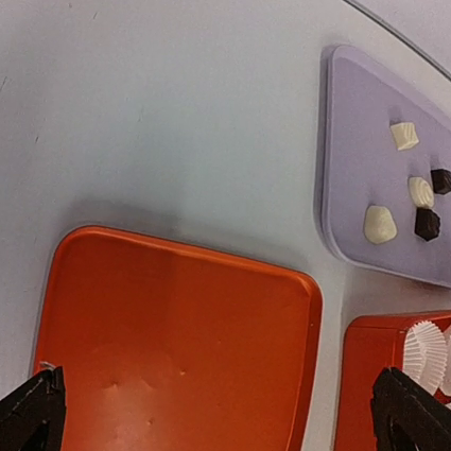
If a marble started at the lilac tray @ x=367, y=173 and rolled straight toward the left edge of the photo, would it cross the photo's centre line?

yes

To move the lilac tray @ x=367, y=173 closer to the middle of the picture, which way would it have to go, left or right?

left

